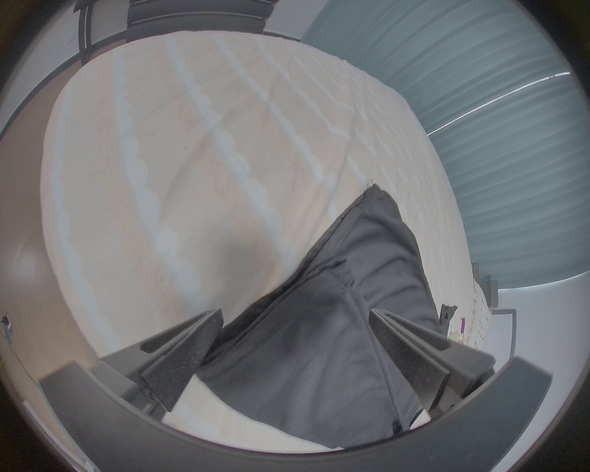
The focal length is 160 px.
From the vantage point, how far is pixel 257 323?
0.101 meters

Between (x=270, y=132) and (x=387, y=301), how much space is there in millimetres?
238

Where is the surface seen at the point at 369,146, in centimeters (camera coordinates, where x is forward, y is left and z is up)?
(23.6, -13.0, 15.4)

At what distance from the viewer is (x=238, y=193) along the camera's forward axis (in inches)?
4.71

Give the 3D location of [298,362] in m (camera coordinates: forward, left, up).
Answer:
(0.108, -0.004, -0.101)

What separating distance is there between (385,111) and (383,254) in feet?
1.533

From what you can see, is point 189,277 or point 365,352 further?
point 365,352

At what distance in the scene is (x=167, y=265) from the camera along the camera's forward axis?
88 millimetres

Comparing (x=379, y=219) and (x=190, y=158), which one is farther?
(x=379, y=219)

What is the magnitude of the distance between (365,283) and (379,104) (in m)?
0.513

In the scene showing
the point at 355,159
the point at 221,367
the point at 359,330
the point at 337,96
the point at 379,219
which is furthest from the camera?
the point at 337,96

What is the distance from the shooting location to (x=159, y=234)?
3.46 inches

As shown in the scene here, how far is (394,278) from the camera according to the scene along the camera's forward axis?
18.7 centimetres

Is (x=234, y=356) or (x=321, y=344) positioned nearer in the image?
(x=234, y=356)

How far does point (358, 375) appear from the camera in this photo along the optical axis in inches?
5.34

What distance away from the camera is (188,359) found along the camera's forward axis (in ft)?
0.172

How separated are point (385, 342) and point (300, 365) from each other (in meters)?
0.075

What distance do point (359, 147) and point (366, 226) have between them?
0.135m

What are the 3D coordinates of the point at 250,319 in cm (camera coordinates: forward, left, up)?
(10.5, 3.1, -6.0)

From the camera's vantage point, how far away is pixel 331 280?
139 mm

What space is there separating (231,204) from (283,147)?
3.27 inches

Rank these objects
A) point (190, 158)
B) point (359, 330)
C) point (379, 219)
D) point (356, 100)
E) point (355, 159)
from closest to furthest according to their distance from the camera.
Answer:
point (190, 158)
point (359, 330)
point (379, 219)
point (355, 159)
point (356, 100)

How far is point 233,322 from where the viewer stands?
10.0 cm
